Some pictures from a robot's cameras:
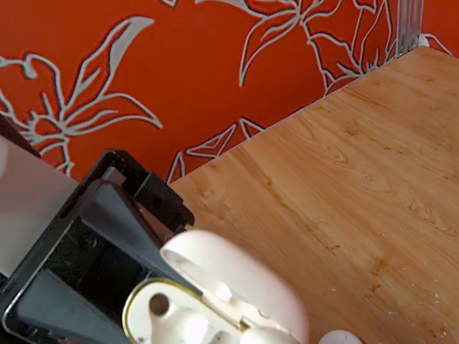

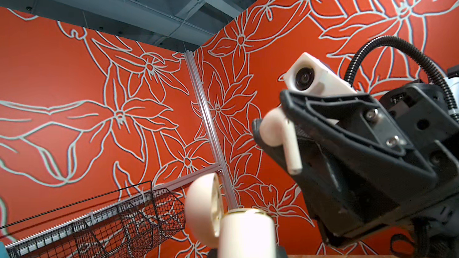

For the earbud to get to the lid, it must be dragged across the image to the left.
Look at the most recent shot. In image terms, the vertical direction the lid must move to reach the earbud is up.
